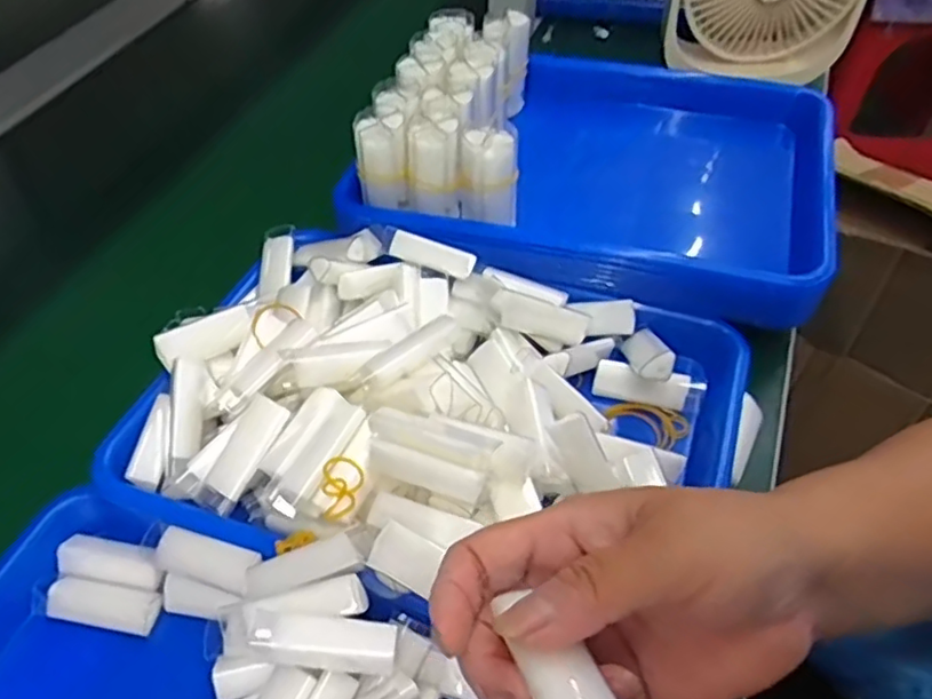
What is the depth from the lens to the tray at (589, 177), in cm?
56.0
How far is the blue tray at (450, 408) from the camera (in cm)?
39.9
